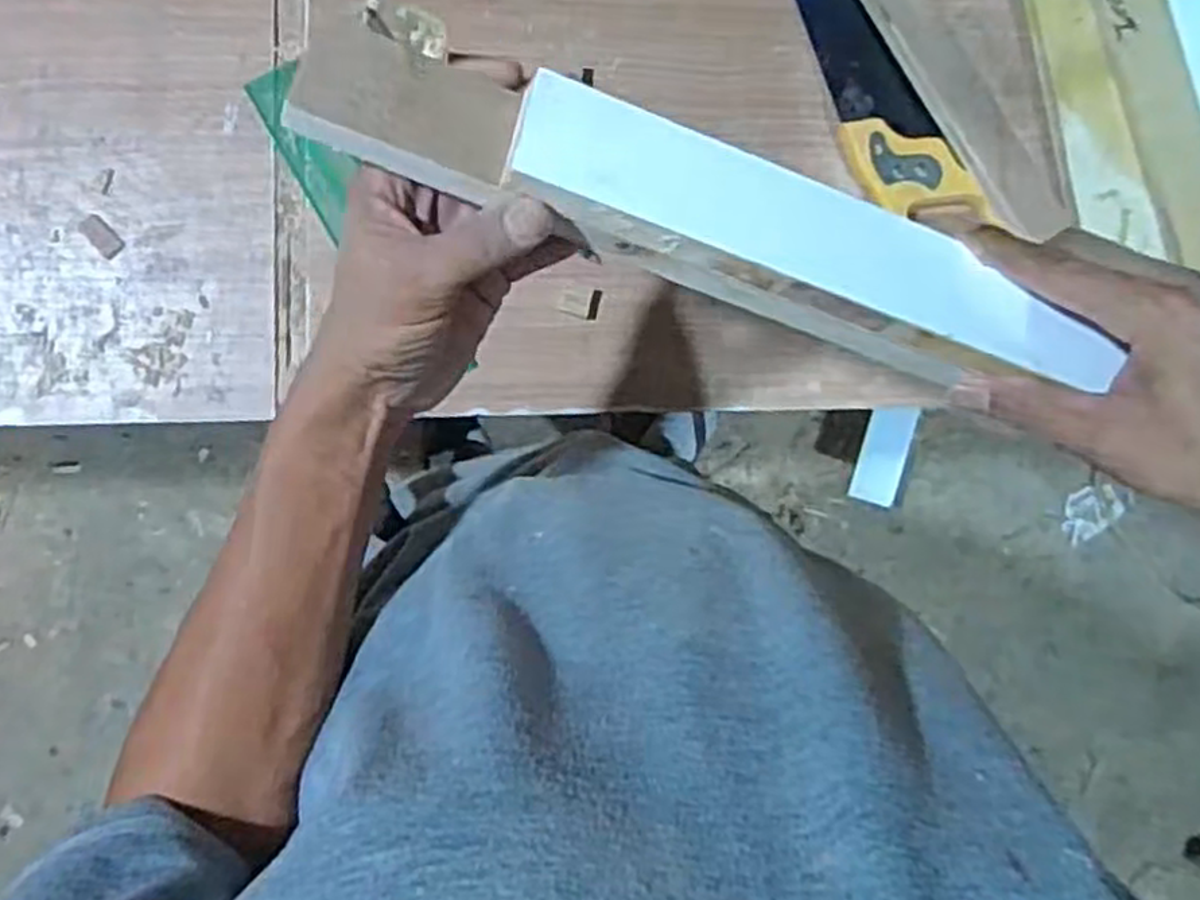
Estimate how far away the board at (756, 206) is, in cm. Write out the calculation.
Endpoints: (300, 58), (1117, 376)
Real size ≈ 34.3 cm
Apparent size = √((1117 − 300)² + (376 − 58)²) = 877 px
Focal length ≈ 950 px
Depth = focal length × real size / apparent size = 950 × 34.3 / 877 = 37.2 cm
